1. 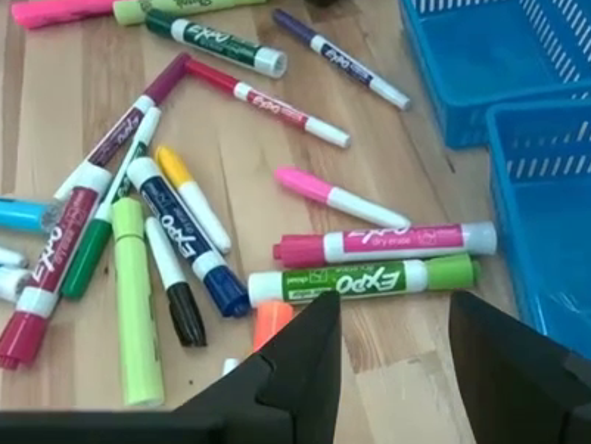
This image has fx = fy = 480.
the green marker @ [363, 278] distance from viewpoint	24.6 cm
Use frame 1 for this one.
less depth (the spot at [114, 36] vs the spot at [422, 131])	the spot at [422, 131]
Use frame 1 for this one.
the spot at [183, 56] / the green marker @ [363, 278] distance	21.8 cm
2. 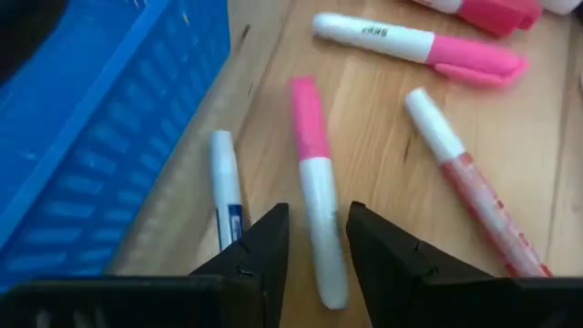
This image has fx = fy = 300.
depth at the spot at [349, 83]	11.9 cm
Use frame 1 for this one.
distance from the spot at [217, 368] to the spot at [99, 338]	6.8 cm
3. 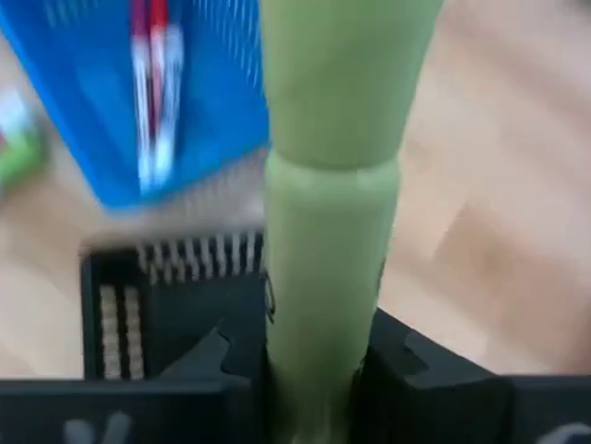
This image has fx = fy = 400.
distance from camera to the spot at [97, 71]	22.8 cm
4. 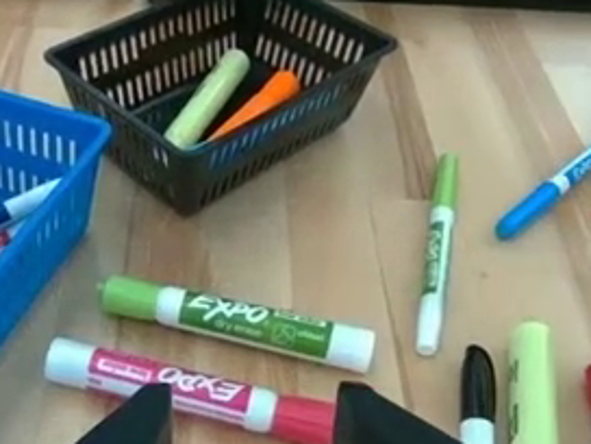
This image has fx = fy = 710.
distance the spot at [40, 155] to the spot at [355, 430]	27.5 cm
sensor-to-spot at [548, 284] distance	35.5 cm
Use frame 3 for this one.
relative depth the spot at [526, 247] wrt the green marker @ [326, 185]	19.6 cm
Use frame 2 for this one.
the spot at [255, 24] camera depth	13.0 cm
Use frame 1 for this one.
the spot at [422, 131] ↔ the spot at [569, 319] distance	14.4 cm
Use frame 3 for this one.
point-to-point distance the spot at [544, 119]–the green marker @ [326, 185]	27.3 cm
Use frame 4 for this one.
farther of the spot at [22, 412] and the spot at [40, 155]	the spot at [40, 155]
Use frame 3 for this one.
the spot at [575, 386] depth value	3.7 cm
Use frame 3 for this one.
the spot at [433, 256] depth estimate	23.4 cm
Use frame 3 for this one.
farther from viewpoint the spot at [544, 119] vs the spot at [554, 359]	the spot at [544, 119]
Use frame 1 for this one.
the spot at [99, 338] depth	26.8 cm
